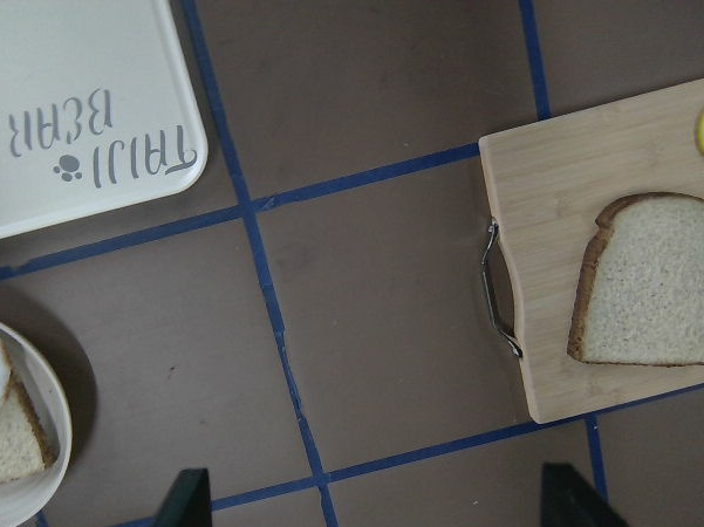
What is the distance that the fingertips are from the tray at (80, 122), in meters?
I'd put it at 0.354 m.
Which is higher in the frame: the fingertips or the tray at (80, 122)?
In the frame, the tray at (80, 122) appears higher than the fingertips.
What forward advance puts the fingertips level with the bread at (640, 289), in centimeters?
Something like 26.5 cm.
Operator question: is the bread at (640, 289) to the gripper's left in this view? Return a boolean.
false
